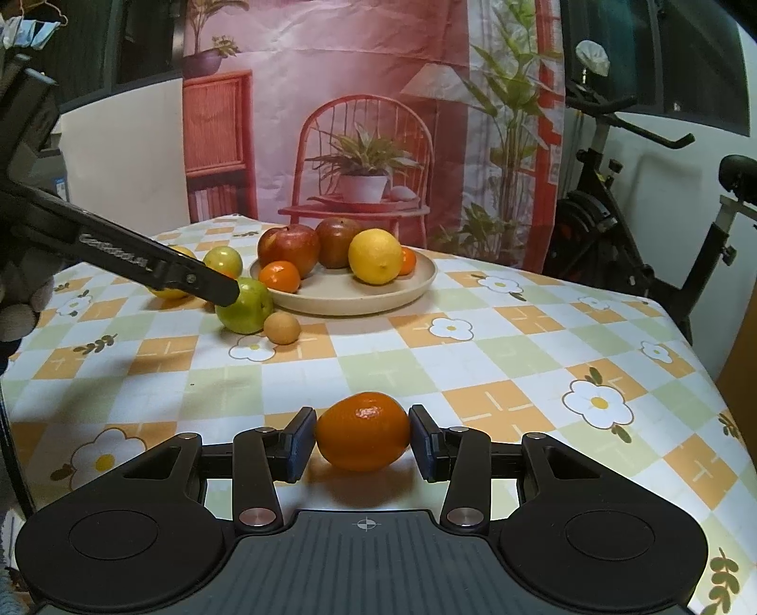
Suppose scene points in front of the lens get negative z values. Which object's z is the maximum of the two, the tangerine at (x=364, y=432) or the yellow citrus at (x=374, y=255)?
the tangerine
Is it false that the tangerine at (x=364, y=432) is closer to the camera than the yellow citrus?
no
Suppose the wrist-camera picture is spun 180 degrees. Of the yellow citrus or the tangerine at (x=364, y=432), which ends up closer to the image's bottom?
the yellow citrus
